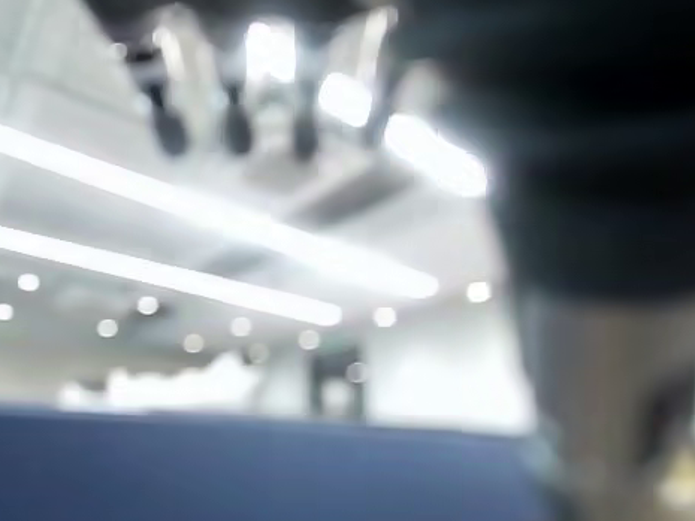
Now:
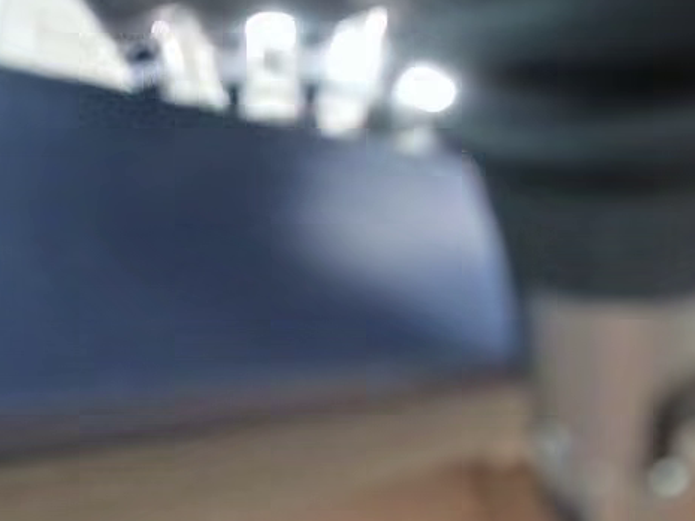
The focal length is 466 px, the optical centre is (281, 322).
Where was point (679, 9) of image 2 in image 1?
on the gripper
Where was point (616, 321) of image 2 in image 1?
moved
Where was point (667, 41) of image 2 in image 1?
on the gripper
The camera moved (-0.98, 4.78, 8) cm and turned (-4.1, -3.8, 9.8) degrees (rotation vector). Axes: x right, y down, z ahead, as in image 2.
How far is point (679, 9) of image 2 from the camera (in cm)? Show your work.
Same point in image 1: it moves with the camera, so can't triangulate
Estimated depth ≈ 5.5 cm
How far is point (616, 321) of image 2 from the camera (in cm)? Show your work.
Same point in image 1: it moved, so can't triangulate
Estimated depth ≈ 9.2 cm
